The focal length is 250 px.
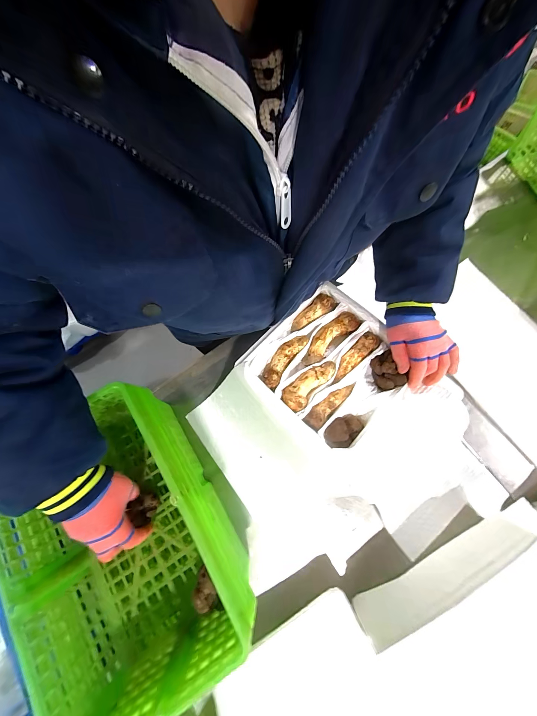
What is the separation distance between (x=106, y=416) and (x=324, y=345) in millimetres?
365

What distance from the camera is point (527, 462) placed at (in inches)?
16.89

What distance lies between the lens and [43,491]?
24.7cm

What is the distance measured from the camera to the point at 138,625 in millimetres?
345

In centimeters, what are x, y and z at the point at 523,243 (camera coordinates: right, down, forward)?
(58.2, -26.1, 56.4)

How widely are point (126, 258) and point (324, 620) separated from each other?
534mm

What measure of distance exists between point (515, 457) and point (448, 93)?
561 millimetres

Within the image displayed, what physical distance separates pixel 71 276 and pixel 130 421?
0.312 meters

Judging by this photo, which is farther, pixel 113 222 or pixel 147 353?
pixel 147 353

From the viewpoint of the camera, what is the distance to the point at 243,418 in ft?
1.483

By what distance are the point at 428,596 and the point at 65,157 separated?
0.565 metres

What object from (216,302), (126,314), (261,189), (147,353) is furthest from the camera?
(147,353)

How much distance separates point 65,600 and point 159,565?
0.111 metres

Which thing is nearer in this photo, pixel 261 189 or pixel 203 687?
pixel 261 189

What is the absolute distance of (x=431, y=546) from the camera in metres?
0.404

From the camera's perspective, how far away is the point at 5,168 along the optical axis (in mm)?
115

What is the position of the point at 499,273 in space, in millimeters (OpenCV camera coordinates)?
(531, -193, 568)

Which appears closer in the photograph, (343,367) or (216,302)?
(216,302)

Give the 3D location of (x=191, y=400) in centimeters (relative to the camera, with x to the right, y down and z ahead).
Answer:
(-15.1, 8.3, 48.5)

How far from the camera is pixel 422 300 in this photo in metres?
0.349

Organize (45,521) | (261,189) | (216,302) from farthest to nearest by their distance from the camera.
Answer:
(45,521), (216,302), (261,189)

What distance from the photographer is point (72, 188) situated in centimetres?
12.6

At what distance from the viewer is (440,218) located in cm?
31.7
